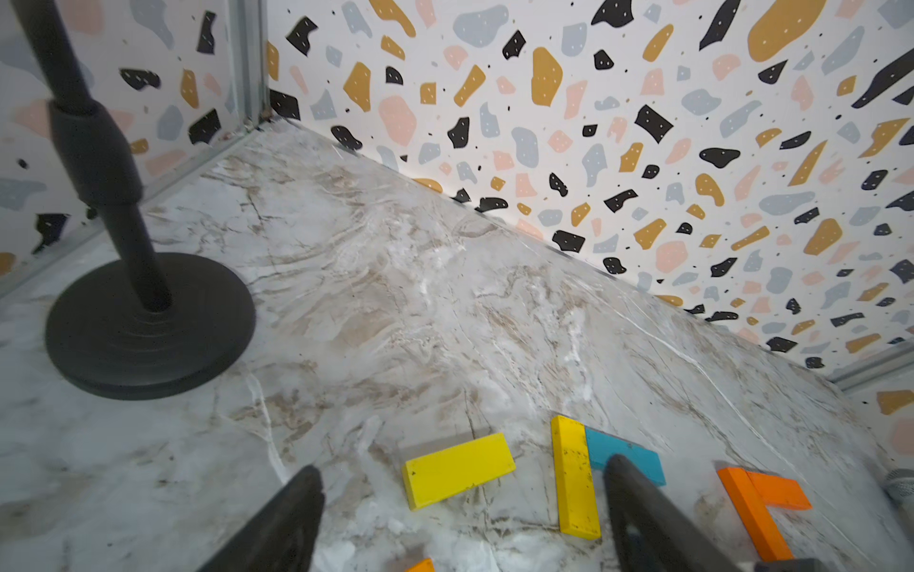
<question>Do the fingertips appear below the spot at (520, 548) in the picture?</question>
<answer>no</answer>
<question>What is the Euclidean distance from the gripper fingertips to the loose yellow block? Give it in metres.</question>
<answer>0.167</answer>
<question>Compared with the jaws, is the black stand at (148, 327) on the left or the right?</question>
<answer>left</answer>
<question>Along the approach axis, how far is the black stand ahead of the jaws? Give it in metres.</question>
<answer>0.124</answer>
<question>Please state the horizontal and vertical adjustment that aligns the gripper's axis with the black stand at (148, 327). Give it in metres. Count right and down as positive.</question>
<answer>(-0.206, 0.028)</answer>
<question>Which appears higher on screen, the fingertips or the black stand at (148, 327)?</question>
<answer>the black stand at (148, 327)</answer>
